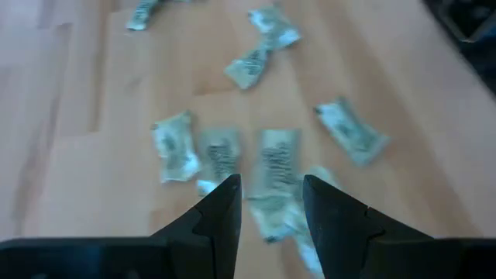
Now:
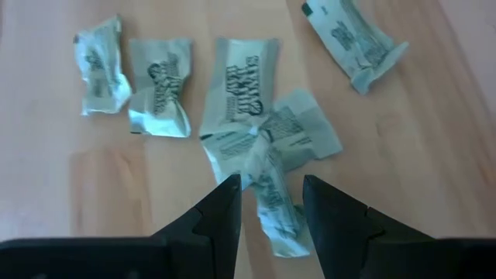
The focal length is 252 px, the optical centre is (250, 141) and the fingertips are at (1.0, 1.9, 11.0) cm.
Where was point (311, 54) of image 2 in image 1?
[323, 140]
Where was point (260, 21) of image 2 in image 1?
[286, 117]
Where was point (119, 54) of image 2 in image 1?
[191, 139]
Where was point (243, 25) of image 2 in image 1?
[274, 120]
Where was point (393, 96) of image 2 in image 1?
[381, 170]
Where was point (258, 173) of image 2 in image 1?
[293, 225]
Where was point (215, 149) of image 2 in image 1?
[260, 208]
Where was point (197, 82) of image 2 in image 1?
[244, 159]
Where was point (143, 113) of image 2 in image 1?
[206, 181]
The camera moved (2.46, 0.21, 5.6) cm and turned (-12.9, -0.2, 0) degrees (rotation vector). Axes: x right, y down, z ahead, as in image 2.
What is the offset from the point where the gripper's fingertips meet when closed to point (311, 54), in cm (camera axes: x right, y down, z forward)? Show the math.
Same point in image 1: (323, 140)
Lens distortion: small
With the camera's turn undone = (323, 140) rotated by (12.9, 0.2, 0) degrees = (326, 82)
Shift in y = 82 − 54 = 28 px
Pixels from centre = 82 − 141 = -59 px
Depth = (focal length × move down − pixels from centre × move ahead) ÷ shift = (252 × 0.21 − (-59) × 5.6) ÷ 28 = (52.92 − (-330.4)) ÷ 28 = 383.32 ÷ 28 = 13.7 cm
Right of the camera = (x − centre x) × depth ÷ focal length = (311 − 250) × 13.7 ÷ 252 = 3.3 cm
Down from the camera = (y − centre y) × depth ÷ focal length = (54 − 141) × 13.7 ÷ 252 = -4.7 cm
Offset = (right, down, depth) − fingertips = (3.3, -4.7, 13.7) − (1.0, 1.9, 11.0) = (2.3, -6.6, 2.7) cm
Between the fingers? no
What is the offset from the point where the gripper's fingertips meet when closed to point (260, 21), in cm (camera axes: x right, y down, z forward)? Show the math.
Same point in image 1: (286, 117)
Lens distortion: small
With the camera's turn undone = (286, 117) rotated by (12.9, 0.2, 0) degrees = (289, 57)
Shift in y = 57 − 21 = 36 px
Pixels from centre = 57 − 141 = -84 px
Depth = (focal length × move down − pixels from centre × move ahead) ÷ shift = (252 × 0.21 − (-84) × 5.6) ÷ 36 = (52.92 − (-470.4)) ÷ 36 = 523.32 ÷ 36 = 14.5 cm
Right of the camera = (x − centre x) × depth ÷ focal length = (260 − 250) × 14.5 ÷ 252 = 0.6 cm
Down from the camera = (y − centre y) × depth ÷ focal length = (21 − 141) × 14.5 ÷ 252 = -6.9 cm
Offset = (right, down, depth) − fingertips = (0.6, -6.9, 14.5) − (1.0, 1.9, 11.0) = (-0.4, -8.8, 3.5) cm
Between the fingers? no
